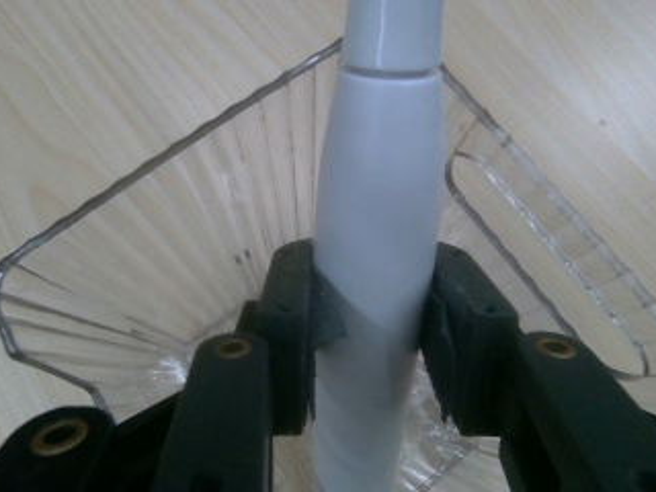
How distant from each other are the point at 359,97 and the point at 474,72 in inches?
6.92

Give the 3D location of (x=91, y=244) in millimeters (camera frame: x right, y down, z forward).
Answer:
(-98, 0, 184)

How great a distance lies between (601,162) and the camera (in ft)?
0.709

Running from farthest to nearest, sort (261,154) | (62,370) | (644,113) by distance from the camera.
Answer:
(644,113)
(261,154)
(62,370)

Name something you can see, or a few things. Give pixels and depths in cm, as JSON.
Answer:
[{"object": "toothbrush handle", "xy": [374, 255], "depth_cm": 8.3}]

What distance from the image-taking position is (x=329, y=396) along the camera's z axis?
0.095 meters

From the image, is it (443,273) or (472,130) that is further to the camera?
(472,130)

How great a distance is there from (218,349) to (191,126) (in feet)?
0.521

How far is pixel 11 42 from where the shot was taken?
0.209 metres

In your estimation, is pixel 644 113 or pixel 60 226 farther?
pixel 644 113

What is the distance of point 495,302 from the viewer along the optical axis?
0.077m

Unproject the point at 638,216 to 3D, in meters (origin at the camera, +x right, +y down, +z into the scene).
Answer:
(0.146, -0.014, 0.209)

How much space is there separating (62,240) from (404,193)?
6.35 inches

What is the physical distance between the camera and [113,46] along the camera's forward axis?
0.213 m

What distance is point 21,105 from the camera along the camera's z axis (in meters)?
0.200

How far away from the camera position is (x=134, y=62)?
0.693 feet

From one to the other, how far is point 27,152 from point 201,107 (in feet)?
0.256

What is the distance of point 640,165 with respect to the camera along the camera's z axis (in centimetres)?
21.8
